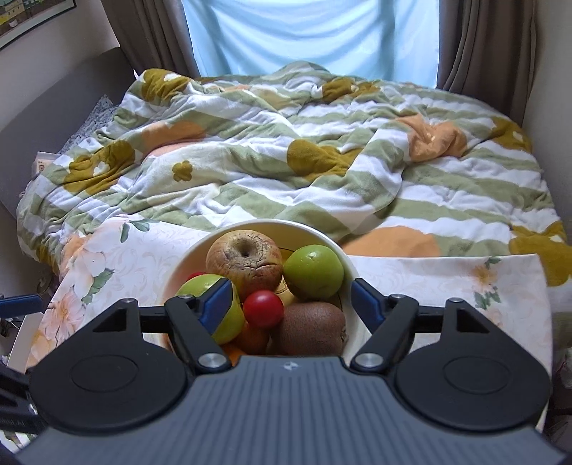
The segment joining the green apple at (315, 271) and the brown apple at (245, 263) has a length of 5.7 centimeters.
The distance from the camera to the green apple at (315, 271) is 21.6 centimeters.
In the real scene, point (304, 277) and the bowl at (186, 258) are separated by 12.9 centimeters, point to point.
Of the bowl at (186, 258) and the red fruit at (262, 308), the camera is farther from the bowl.
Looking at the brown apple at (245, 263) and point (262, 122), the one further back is point (262, 122).
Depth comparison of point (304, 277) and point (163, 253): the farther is point (163, 253).
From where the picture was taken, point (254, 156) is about 66.3 centimeters away.
